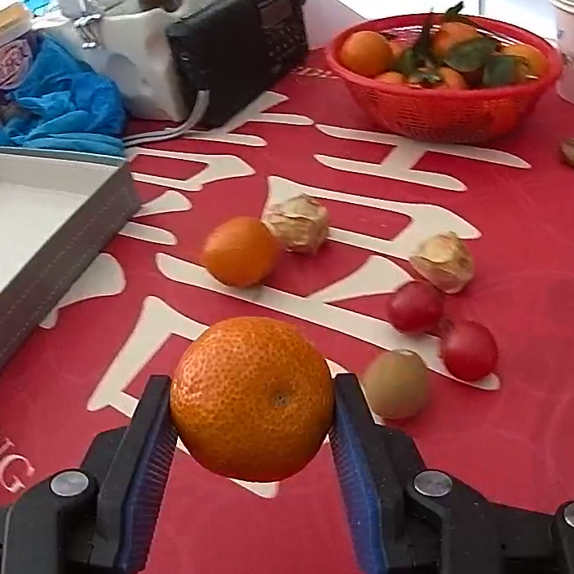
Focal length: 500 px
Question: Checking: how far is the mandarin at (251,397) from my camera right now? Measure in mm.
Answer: Approximately 99 millimeters.

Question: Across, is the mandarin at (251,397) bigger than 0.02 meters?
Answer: Yes.

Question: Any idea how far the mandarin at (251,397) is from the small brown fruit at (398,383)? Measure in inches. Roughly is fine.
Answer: Approximately 4 inches.

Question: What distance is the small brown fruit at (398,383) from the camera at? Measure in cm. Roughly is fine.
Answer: Approximately 17 centimeters.

